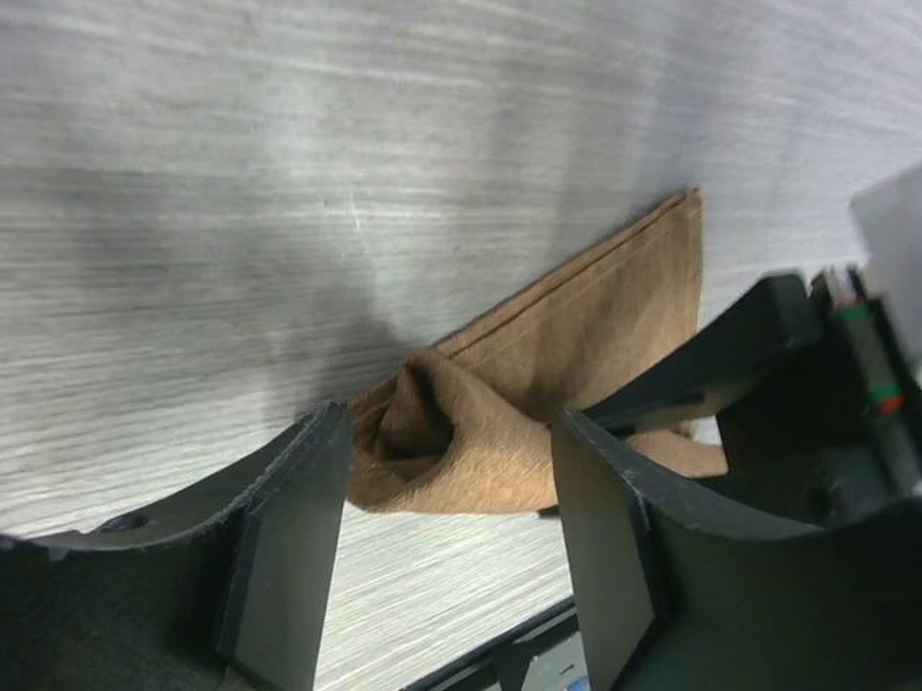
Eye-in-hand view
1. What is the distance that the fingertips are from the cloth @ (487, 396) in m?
0.036
